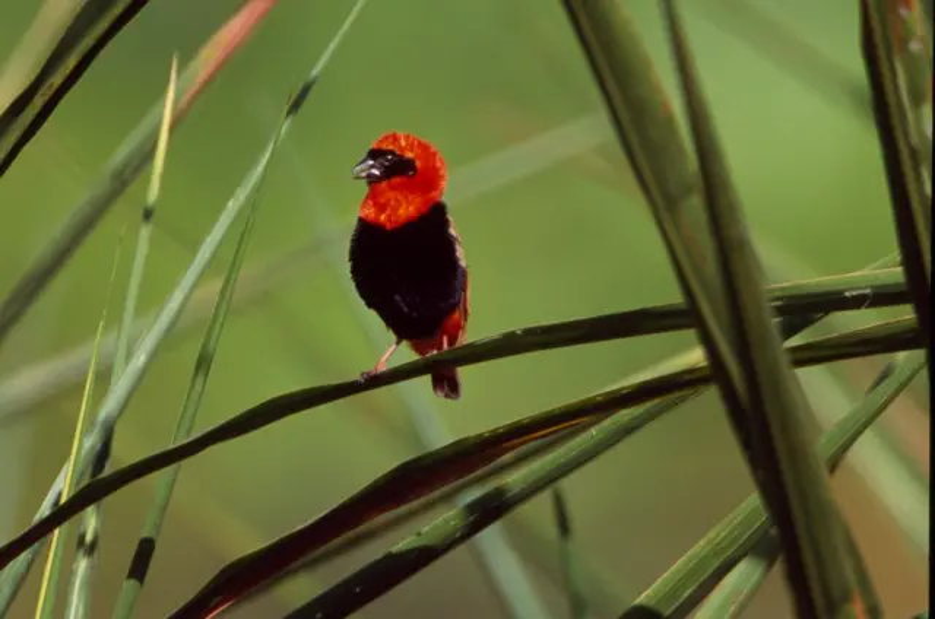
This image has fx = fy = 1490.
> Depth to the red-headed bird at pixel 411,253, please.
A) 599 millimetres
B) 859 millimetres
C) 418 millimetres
A
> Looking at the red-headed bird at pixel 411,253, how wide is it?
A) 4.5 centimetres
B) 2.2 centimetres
A
